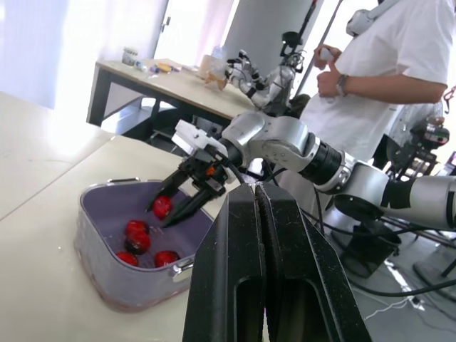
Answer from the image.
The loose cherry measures 3 centimeters across.
